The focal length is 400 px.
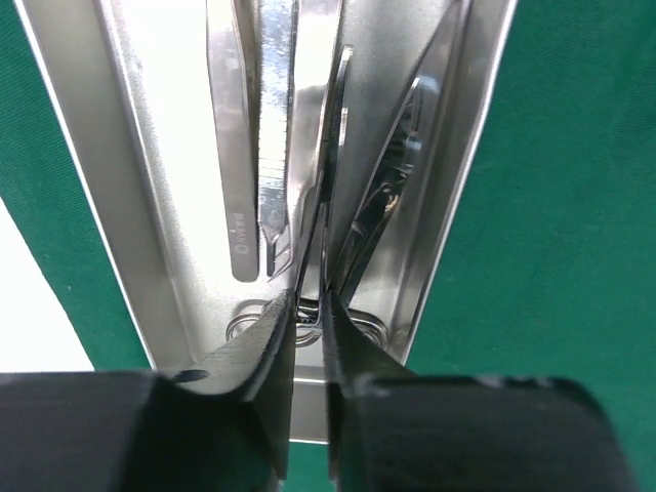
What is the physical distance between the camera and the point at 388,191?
0.118m

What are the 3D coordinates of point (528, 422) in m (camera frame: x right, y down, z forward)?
(0.016, 0.013, 0.031)

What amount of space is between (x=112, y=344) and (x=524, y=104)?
18.2cm

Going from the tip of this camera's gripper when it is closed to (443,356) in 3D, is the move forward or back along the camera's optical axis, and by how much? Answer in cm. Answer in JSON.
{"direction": "forward", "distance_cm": 2.4}

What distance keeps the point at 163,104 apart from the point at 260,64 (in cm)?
3.2

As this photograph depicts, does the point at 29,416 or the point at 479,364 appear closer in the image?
the point at 29,416

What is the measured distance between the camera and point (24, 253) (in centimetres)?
15.1

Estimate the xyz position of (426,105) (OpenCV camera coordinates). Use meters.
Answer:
(0.027, -0.039, 0.106)

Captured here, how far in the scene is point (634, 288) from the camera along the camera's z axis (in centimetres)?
14.4

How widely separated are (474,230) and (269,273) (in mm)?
73

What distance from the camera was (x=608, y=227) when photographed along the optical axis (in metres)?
0.128

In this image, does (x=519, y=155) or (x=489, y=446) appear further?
(x=519, y=155)

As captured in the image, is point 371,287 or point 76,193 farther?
point 371,287

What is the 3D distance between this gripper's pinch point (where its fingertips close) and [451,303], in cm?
5.3

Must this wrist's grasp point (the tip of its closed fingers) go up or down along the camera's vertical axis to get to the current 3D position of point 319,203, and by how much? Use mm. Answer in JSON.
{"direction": "up", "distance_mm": 32}

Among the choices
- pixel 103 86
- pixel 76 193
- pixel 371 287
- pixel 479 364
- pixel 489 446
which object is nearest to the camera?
pixel 489 446

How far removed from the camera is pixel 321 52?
98mm

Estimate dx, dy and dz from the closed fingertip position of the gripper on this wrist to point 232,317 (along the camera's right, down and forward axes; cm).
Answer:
(-3.3, 1.0, 1.6)

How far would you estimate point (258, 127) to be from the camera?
0.112m

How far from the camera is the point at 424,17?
9.4 centimetres

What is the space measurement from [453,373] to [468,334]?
0.027m

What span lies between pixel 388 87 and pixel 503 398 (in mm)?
91

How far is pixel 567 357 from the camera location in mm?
170

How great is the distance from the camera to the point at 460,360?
0.175 meters

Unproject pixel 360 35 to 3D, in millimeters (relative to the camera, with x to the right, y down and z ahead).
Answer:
(8, -52, 98)

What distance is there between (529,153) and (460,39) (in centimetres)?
3.9

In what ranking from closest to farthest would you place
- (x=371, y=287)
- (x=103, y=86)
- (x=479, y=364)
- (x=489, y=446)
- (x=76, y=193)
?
(x=489, y=446) < (x=103, y=86) < (x=76, y=193) < (x=371, y=287) < (x=479, y=364)
